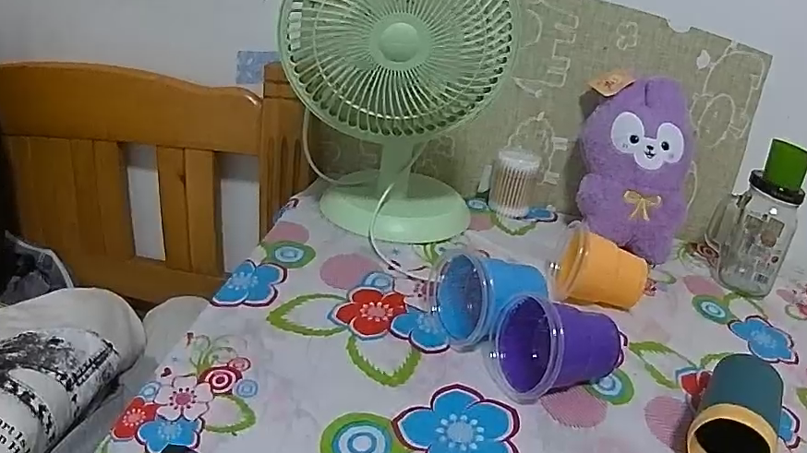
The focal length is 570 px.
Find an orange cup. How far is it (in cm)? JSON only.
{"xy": [602, 267], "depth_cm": 51.2}
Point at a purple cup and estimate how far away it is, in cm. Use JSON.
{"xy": [554, 345], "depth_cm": 37.3}
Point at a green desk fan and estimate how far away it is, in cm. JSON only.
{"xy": [399, 78], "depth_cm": 47.6}
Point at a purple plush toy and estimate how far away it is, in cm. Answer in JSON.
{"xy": [632, 165], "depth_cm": 61.6}
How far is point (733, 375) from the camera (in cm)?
38.6
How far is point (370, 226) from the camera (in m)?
0.598
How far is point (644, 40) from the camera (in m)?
0.628
